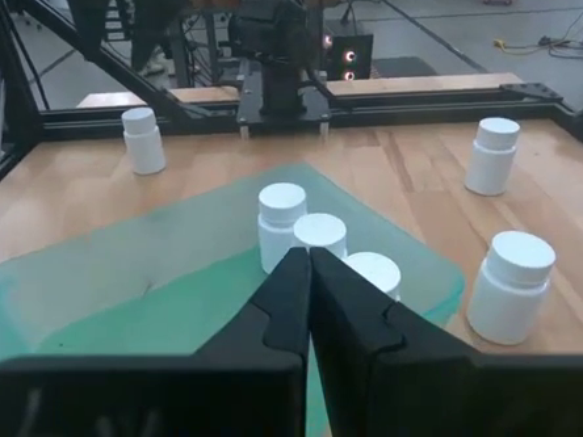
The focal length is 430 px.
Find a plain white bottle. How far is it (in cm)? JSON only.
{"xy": [514, 274], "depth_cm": 26.2}
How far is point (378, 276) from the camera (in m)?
0.252
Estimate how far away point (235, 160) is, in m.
0.529
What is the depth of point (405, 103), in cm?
60.8
